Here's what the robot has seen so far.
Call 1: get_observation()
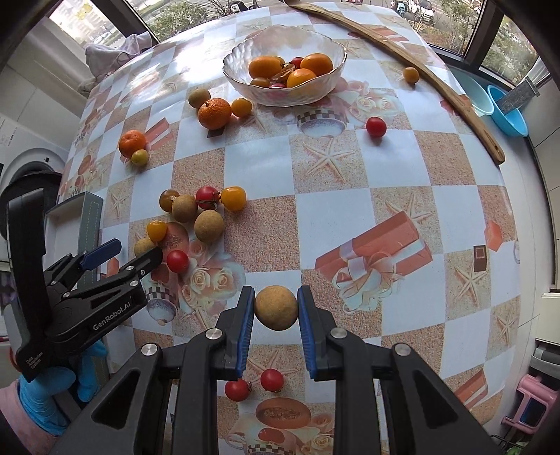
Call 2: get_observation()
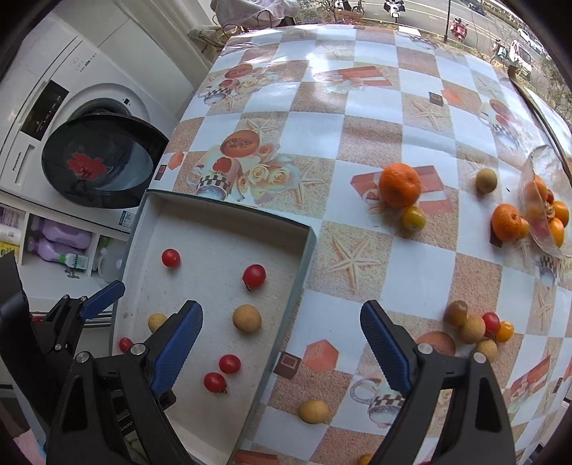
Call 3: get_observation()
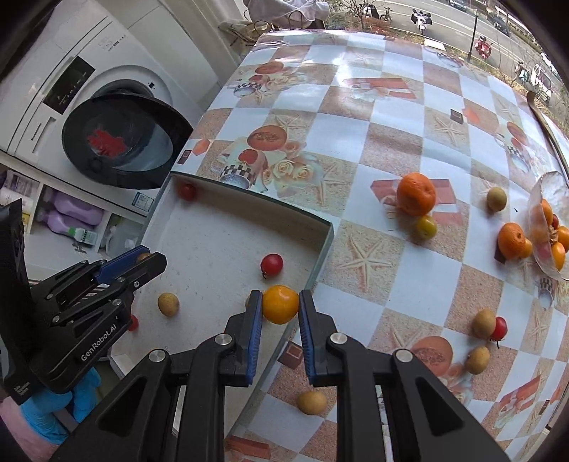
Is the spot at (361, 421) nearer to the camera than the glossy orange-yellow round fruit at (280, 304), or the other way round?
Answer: the spot at (361, 421)
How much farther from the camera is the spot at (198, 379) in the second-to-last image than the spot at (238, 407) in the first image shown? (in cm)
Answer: 3.3 cm
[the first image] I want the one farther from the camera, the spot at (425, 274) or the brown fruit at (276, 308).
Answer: the spot at (425, 274)
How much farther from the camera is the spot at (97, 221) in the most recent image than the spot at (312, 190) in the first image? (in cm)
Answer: 53.5 cm
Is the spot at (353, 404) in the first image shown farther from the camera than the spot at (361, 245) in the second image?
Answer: no
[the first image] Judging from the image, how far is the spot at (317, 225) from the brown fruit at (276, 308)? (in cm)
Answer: about 9.4 cm
